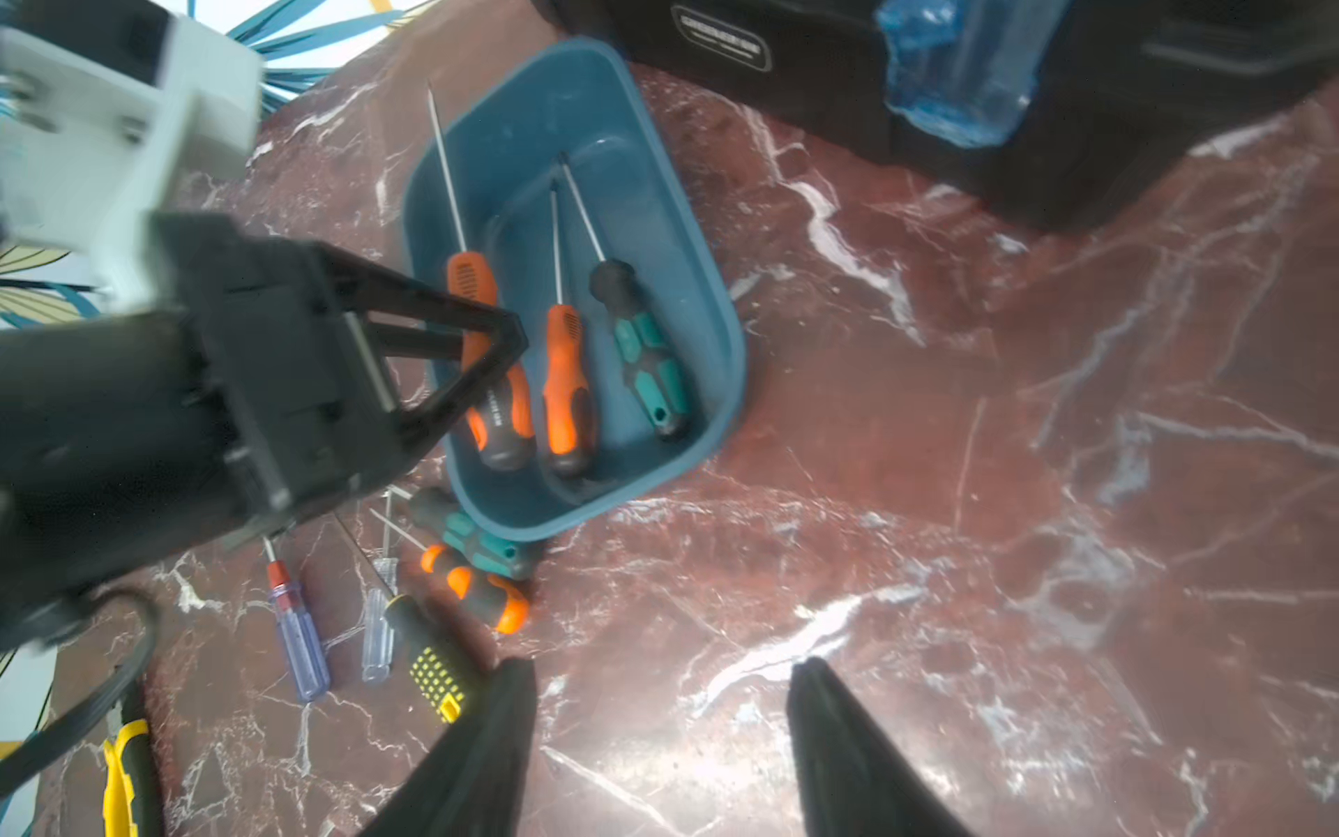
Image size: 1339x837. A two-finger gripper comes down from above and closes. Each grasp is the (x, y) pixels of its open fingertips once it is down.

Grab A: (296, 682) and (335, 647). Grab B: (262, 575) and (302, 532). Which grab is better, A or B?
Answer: A

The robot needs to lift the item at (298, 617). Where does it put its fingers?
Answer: [[271, 612], [313, 568]]

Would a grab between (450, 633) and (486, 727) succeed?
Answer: No

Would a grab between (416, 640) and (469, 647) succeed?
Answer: No

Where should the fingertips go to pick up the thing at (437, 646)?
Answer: [[453, 715], [481, 640]]

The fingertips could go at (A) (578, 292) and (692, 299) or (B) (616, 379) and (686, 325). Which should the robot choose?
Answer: B

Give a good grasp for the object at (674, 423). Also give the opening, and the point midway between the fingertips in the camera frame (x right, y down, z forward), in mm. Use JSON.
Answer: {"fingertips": [[619, 379], [688, 331]], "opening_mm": 50, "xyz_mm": [-4, -32, 280]}

